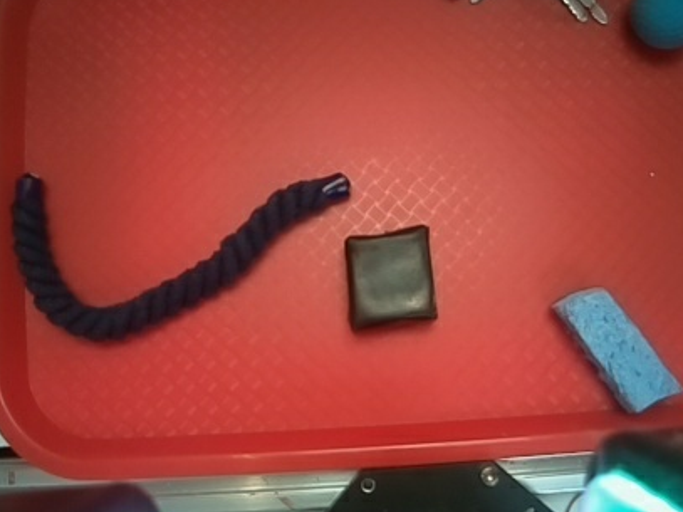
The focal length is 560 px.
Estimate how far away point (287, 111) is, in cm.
29.6
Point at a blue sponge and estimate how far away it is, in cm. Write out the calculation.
Location: (638, 376)
Endpoints: (579, 293), (655, 402)
Size in the image = sqrt((655 - 579)^2 + (402 - 293)^2) = 133 px
Actual size ≈ 6.7 cm
Depth = focal length * actual size / size in the image = 560 * 6.7 / 133 = 28.2 cm
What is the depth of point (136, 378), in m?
0.29
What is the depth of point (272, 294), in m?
0.29
